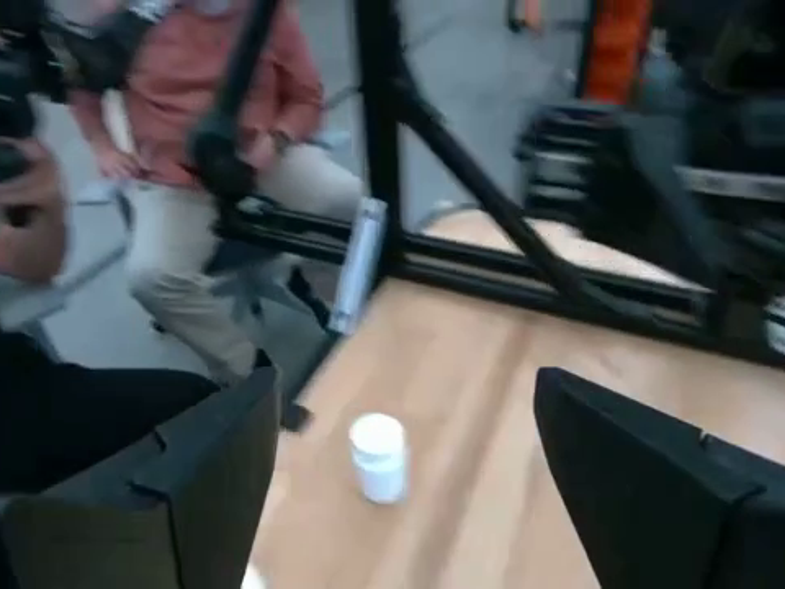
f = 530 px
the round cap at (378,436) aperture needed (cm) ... 4.1
